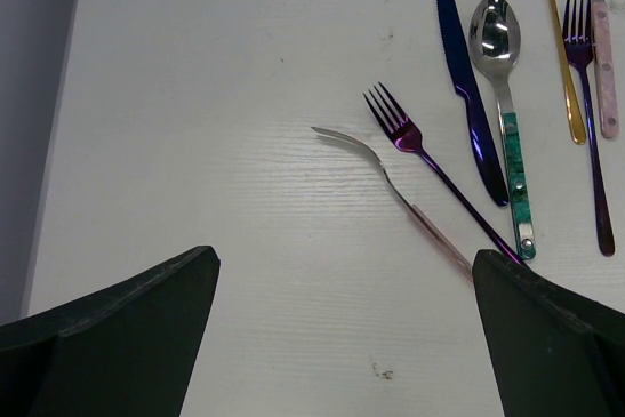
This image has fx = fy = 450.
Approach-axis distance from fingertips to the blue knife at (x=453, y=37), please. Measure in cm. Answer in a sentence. In the pointing direction, the distance still to close between the jaws and the blue knife at (x=453, y=37) is 26.4 cm.
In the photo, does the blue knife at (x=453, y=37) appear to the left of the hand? No
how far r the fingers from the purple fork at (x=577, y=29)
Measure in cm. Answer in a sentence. The straight-line distance between the gripper tips and the purple fork at (x=577, y=29) is 32.9 cm.
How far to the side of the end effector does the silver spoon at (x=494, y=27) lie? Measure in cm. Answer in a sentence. In the left-right direction, the silver spoon at (x=494, y=27) is displaced from the claw by 10.9 cm right.
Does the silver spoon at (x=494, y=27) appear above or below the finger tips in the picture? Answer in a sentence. The silver spoon at (x=494, y=27) appears above the finger tips in the picture.
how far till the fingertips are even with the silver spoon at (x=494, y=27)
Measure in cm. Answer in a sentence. The approach depth from the fingertips to the silver spoon at (x=494, y=27) is about 25.0 cm.
